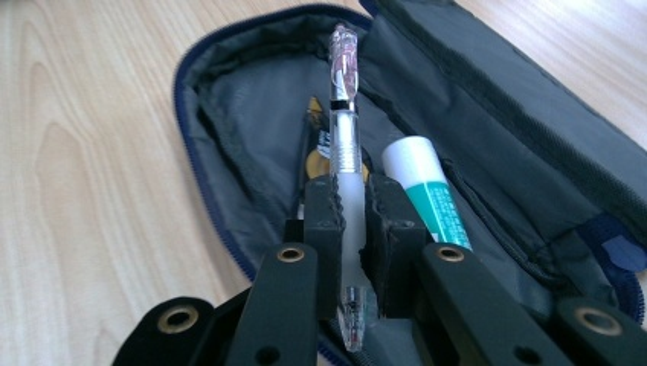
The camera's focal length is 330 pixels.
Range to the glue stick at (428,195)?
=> It's 5.6 in away.
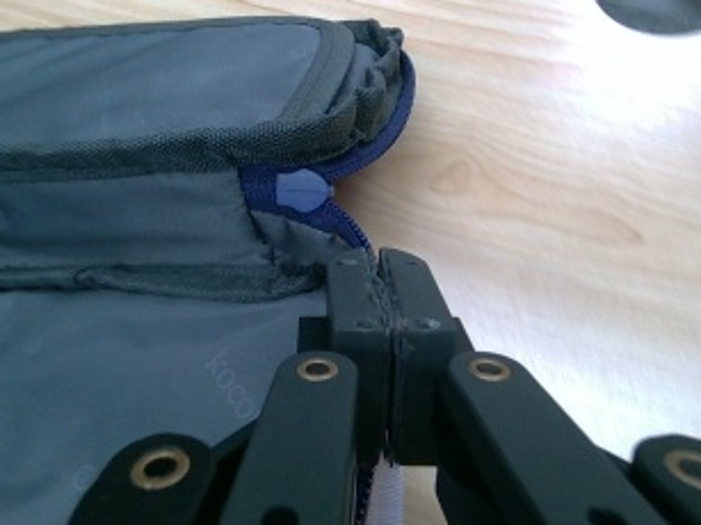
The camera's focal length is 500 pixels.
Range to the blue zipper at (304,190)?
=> It's 4.9 in away.
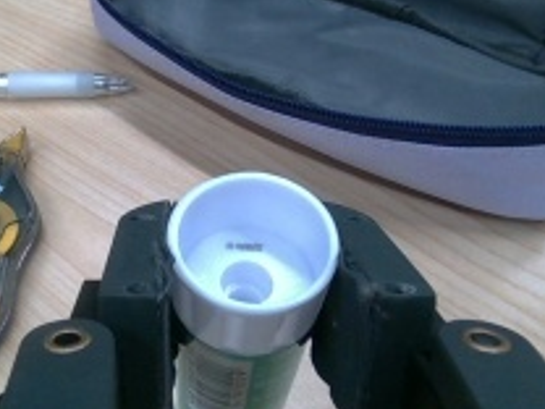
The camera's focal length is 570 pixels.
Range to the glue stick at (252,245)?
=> It's 3.9 in away.
